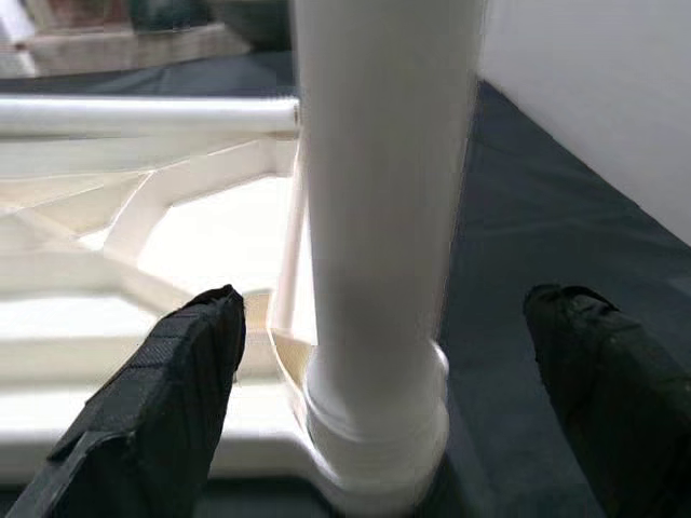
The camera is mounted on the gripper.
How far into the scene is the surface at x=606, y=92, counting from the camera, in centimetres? 38.1
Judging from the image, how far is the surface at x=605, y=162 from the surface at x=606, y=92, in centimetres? 6.0
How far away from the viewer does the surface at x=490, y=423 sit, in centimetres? 18.4
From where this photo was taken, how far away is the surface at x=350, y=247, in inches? 3.9
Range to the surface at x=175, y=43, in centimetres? 81.1
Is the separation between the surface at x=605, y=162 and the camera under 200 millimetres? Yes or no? no
